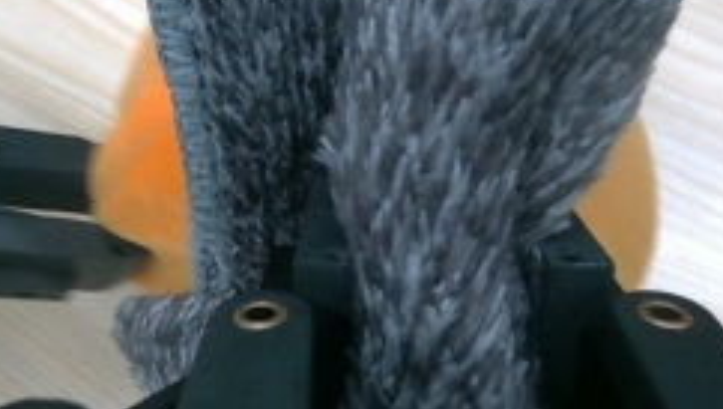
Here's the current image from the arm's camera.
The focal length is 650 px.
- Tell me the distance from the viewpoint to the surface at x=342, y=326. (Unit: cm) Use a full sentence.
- The depth of the surface at x=342, y=326 is 7.7 cm.
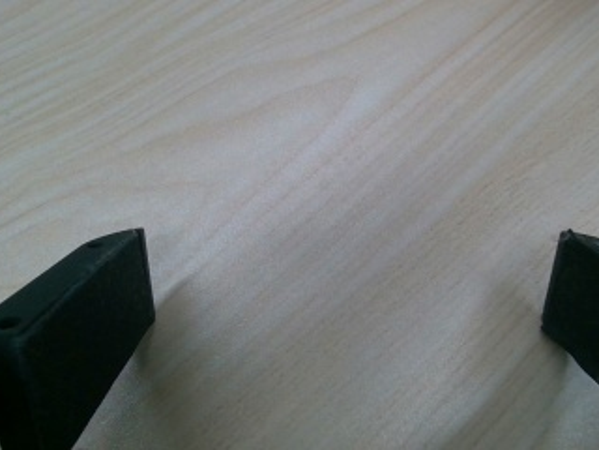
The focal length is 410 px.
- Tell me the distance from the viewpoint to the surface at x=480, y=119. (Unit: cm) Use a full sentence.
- The depth of the surface at x=480, y=119 is 12.4 cm.
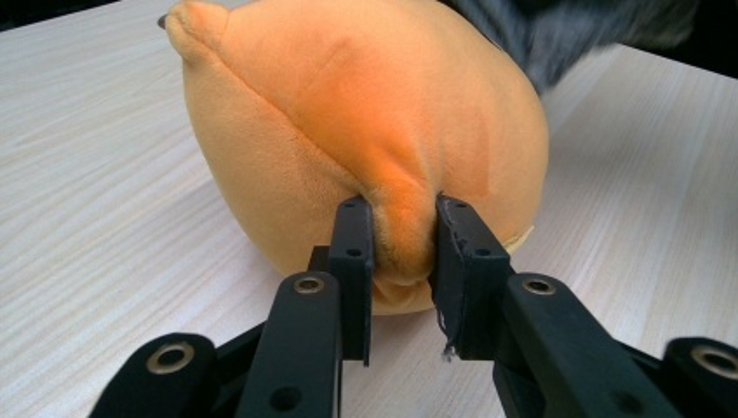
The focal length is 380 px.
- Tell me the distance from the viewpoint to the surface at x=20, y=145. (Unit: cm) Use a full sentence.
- The depth of the surface at x=20, y=145 is 22.6 cm.
